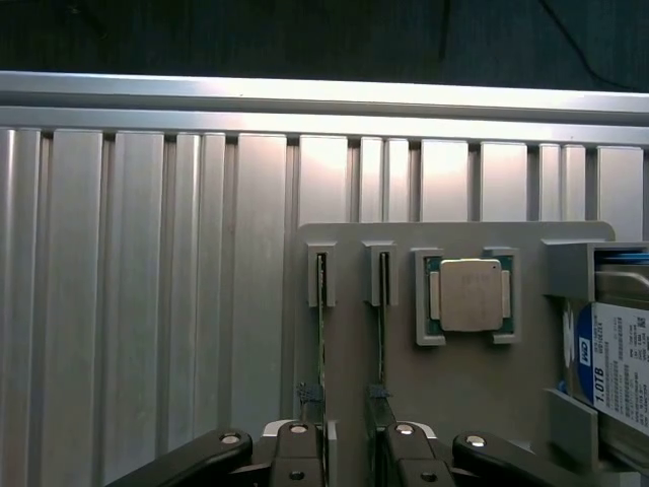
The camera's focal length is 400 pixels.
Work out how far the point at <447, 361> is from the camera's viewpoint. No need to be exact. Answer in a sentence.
I'd say 25 cm.
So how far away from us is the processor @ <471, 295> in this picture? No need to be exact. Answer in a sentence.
I'd estimate 24 cm.
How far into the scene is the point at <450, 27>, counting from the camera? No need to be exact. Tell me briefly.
Approximately 114 cm.
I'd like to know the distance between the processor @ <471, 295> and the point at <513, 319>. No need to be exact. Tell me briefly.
roughly 3 cm
